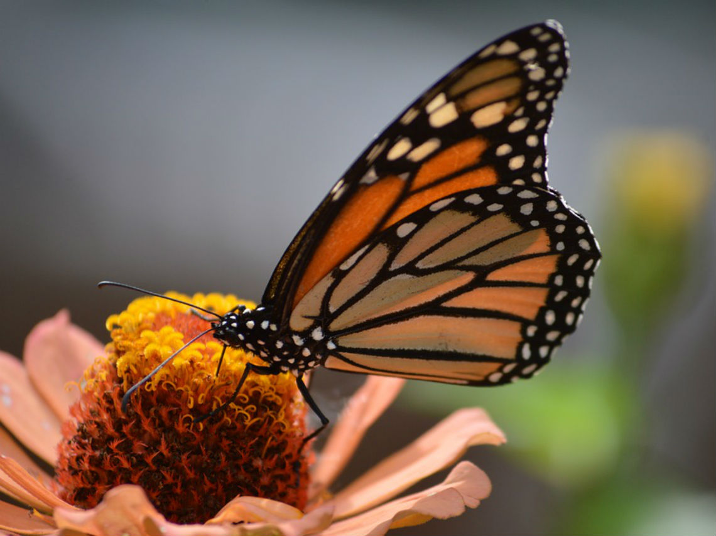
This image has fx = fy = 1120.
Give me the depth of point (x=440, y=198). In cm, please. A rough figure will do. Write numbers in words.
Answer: Thirteen centimetres
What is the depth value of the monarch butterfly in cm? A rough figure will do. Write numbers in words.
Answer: Fourteen centimetres
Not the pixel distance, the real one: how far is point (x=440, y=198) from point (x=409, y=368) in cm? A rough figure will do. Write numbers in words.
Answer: Two centimetres
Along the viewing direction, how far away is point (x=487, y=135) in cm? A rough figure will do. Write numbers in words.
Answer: Thirteen centimetres
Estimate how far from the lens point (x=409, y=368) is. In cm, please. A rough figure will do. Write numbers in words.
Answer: Fourteen centimetres
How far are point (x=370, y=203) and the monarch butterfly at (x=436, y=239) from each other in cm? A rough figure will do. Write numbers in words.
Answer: One centimetre
